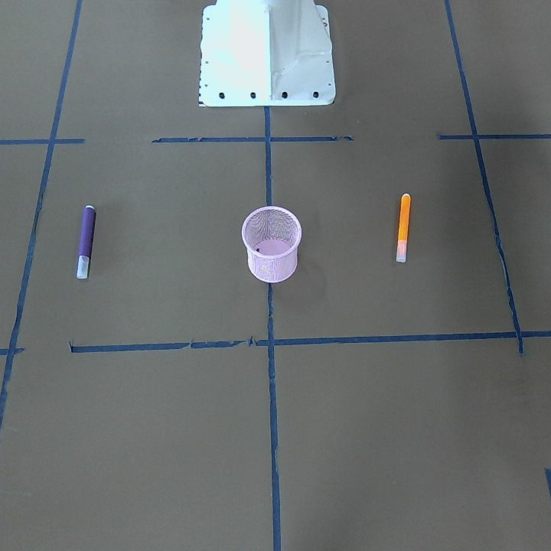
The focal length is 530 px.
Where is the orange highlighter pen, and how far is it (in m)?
(404, 228), 0.921 m
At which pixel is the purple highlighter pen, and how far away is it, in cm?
(89, 220), 90.1 cm
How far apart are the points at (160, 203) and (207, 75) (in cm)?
30.0
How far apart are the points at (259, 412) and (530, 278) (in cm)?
50.6
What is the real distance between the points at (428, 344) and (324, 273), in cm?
20.5
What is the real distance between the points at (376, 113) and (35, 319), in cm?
71.2
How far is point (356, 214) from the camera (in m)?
0.94
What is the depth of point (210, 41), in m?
1.03
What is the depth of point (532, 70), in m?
1.10
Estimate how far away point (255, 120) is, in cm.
101.5
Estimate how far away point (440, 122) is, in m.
1.03
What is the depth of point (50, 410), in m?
0.78
